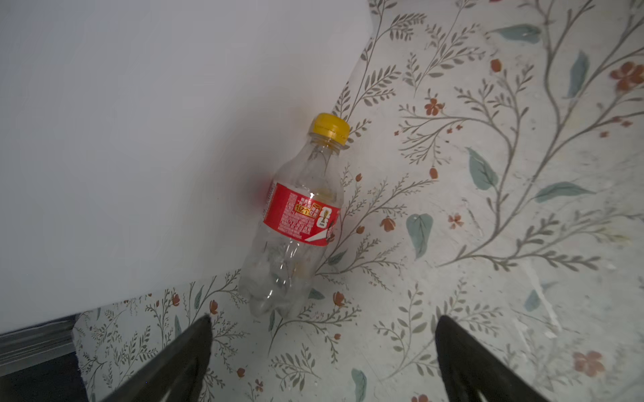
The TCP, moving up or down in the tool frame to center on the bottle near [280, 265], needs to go 31 millimeters down.
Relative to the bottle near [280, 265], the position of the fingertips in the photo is lower.
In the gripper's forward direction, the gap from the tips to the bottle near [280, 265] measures 73 millimeters.
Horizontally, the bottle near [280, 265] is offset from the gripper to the left.
